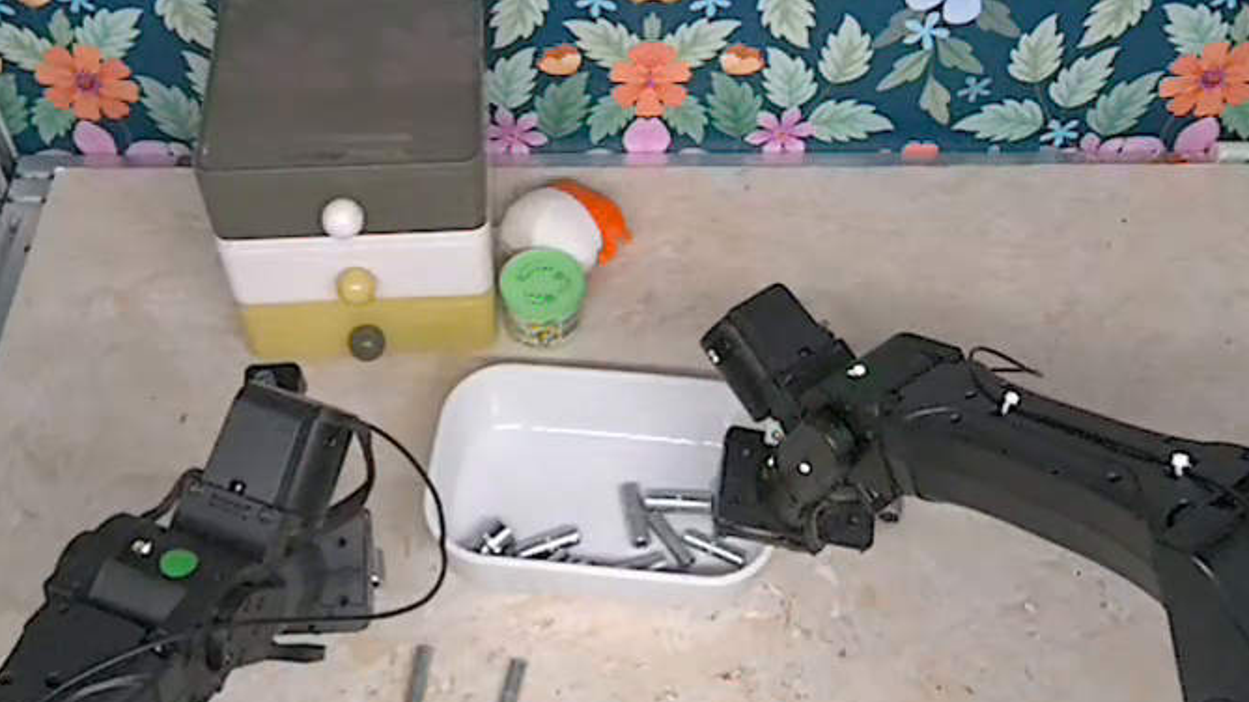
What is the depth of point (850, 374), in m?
0.724
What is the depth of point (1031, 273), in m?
1.147
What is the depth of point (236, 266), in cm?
100.7
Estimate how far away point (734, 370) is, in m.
0.802
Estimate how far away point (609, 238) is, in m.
1.132
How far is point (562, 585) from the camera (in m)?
0.948
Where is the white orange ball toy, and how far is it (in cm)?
(568, 217), 112.1 cm
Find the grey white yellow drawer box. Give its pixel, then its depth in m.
(344, 157), 0.942 m
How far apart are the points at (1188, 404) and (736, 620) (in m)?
0.415
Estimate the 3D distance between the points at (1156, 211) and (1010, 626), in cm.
45.0
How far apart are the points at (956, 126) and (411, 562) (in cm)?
63.2
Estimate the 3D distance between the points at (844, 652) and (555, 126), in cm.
53.5
